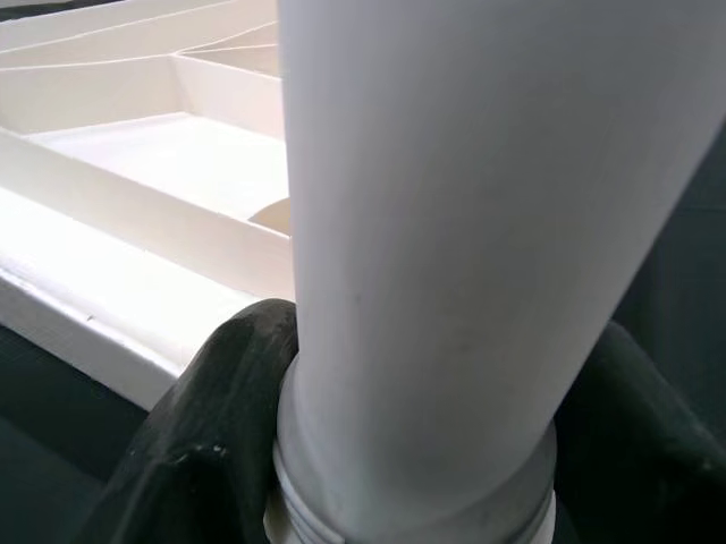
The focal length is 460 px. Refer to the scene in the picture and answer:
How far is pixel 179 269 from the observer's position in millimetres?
163

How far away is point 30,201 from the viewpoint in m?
0.18

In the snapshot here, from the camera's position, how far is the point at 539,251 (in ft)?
0.16

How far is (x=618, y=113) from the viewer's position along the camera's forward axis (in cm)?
4.3

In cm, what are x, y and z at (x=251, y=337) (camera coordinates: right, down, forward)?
(-1.7, 1.1, 6.8)

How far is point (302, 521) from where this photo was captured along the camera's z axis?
0.205 feet

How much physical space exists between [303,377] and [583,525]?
0.142ft

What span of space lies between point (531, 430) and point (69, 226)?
0.18 metres

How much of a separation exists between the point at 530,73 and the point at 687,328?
22.3cm

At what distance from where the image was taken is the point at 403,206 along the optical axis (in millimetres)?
49

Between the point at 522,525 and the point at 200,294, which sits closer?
the point at 522,525

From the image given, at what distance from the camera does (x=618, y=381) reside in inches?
2.41

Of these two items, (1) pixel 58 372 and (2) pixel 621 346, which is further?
(1) pixel 58 372

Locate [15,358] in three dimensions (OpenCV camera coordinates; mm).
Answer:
(-119, 32, 156)

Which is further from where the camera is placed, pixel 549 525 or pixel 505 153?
pixel 549 525

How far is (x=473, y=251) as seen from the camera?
0.164ft

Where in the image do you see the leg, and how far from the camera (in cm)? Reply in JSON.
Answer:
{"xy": [454, 227], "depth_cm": 4.9}
